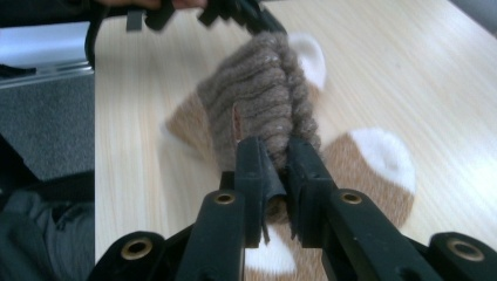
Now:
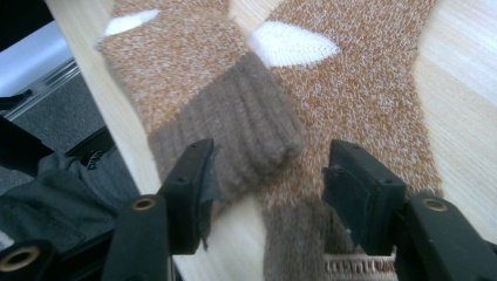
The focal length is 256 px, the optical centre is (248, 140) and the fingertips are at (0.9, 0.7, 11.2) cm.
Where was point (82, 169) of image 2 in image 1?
[50, 225]
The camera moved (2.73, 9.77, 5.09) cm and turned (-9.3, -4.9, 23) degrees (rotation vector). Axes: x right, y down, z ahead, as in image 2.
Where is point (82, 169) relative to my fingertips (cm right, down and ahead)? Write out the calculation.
In image 1: (50, 225)
Lens distortion: small
Without the rotation = (50, 225) rotated by (9.3, 4.9, -23) degrees = (127, 237)
Parallax in y = 237 - 169 = 68 px
Pixels from centre = 237 - 140 = 97 px
Depth = (focal length · move down - pixels from centre · move ahead) / parallax = (256 · 9.77 - 97 · 5.09) / 68 = (2501.12 - 493.73) / 68 = 2007.39 / 68 = 29.5 cm
Right of the camera = (x - centre x) · depth / focal length = (82 - 248) · 29.5 / 256 = -19.1 cm
Down from the camera = (y - centre y) · depth / focal length = (169 - 140) · 29.5 / 256 = 3.3 cm
From the fingertips = (right, down, depth) - fingertips = (-19.1, 3.3, 29.5) - (0.9, 0.7, 11.2) = (-20.0, 2.6, 18.3) cm
Would the fingertips close on that exact spot? no
